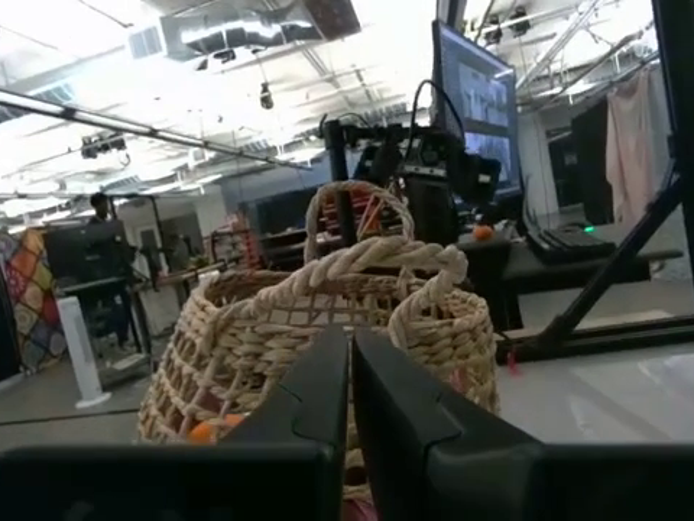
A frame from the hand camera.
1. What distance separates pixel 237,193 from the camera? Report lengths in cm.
About 485.6 cm.
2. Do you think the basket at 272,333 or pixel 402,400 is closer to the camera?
Pixel 402,400.
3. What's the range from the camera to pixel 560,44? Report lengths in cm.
About 454.6 cm.
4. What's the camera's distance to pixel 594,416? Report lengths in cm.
About 44.0 cm.
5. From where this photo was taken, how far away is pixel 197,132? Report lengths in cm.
About 484.9 cm.
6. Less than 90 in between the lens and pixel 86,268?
Nope.
